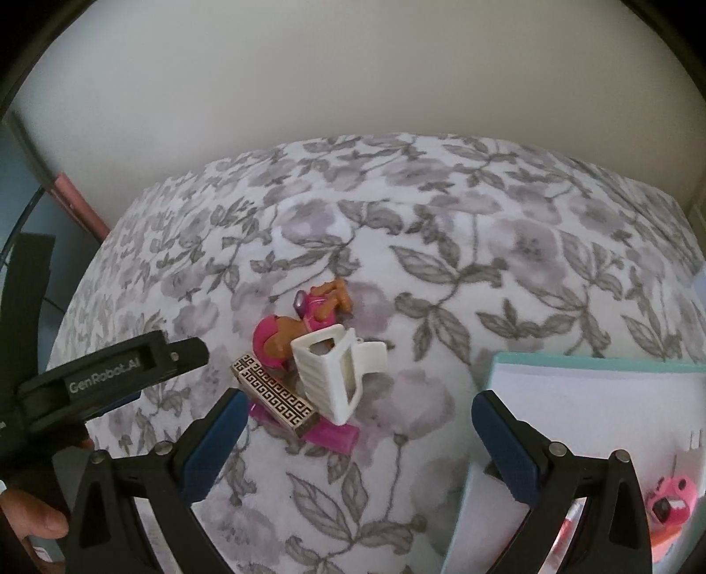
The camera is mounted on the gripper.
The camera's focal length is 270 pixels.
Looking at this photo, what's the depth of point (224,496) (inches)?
It's about 6.2 in away.
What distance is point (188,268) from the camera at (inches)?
10.7 in, roughly.
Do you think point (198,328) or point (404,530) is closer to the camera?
Point (404,530) is closer.
